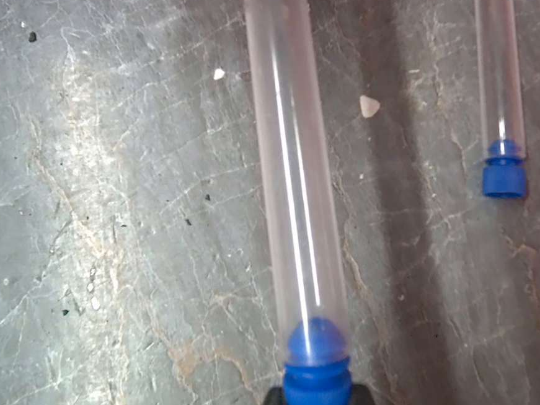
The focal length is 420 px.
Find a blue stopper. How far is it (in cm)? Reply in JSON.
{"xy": [506, 183], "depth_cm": 16.0}
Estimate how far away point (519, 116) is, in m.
0.17
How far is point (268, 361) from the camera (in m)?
0.16
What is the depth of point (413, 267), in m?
0.17
